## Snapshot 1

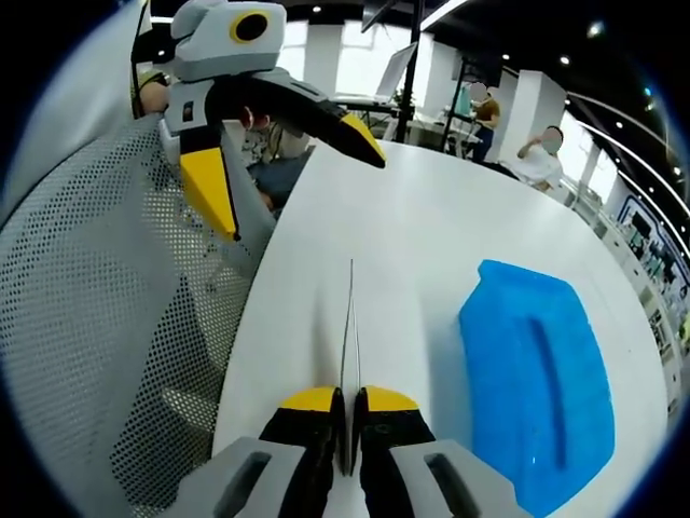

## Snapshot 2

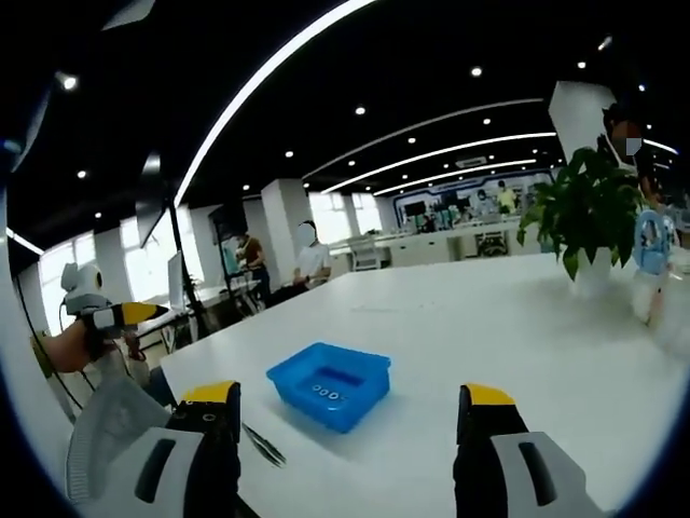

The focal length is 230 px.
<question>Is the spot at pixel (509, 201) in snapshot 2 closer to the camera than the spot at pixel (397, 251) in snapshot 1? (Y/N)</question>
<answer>N</answer>
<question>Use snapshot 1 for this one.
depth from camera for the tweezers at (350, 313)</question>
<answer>approx. 159 mm</answer>
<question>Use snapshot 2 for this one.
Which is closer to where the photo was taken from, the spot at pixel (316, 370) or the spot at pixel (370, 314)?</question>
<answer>the spot at pixel (316, 370)</answer>
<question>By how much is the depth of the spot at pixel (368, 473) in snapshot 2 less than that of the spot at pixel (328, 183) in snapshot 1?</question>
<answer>129 mm</answer>
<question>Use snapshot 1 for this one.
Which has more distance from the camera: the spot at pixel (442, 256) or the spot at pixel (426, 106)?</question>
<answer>the spot at pixel (426, 106)</answer>
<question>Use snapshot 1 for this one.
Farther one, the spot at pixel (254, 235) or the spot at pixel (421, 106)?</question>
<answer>the spot at pixel (421, 106)</answer>
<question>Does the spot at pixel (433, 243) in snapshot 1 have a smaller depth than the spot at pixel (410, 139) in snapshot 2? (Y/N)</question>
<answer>Y</answer>
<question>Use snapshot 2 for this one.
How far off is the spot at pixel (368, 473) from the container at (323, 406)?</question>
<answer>approx. 98 mm</answer>
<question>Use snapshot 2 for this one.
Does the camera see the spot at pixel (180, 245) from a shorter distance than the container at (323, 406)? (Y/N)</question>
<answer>N</answer>
